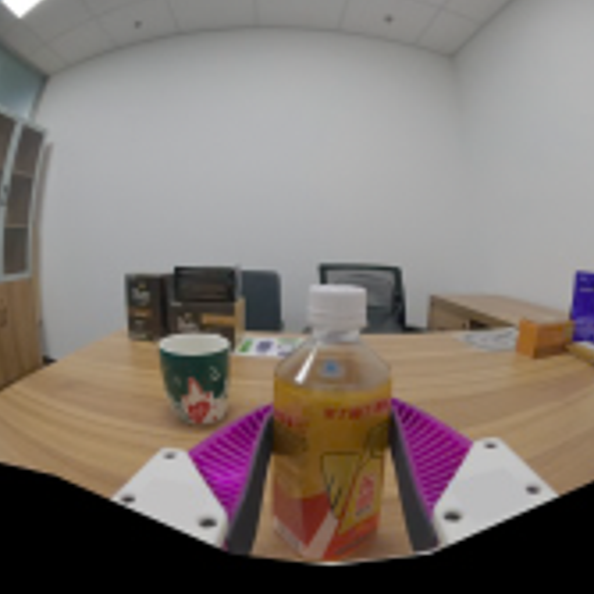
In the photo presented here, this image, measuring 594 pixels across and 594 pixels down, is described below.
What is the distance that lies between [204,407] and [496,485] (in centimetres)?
31.8

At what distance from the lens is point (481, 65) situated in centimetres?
140.8

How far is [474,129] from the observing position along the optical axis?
1.672 metres

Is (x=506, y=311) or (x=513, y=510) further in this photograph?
(x=506, y=311)

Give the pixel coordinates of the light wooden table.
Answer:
[76, 421]

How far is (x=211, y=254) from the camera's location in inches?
70.23

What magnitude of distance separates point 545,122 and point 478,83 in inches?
31.77

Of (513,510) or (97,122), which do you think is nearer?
(513,510)

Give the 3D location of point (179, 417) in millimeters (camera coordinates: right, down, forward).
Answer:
(-145, 146, 338)

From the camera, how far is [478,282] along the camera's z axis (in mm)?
1788

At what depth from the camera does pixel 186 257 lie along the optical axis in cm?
177.4

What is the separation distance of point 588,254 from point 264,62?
2.216 metres

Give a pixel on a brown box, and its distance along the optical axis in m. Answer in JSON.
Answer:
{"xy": [542, 336], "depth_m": 0.512}

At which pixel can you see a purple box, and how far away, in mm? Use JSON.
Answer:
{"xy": [592, 304], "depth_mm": 503}

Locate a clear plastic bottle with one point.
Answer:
(329, 449)

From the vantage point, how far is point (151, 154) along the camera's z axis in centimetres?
168.0

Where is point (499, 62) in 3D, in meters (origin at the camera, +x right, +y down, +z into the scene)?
(1.255, -1.520, 1.212)

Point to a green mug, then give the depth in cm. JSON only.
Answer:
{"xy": [193, 375], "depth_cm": 31.6}

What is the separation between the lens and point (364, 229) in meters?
1.833

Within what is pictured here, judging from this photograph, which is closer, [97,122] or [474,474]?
[474,474]

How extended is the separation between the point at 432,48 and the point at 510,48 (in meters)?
0.834

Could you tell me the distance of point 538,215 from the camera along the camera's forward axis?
118.4 cm
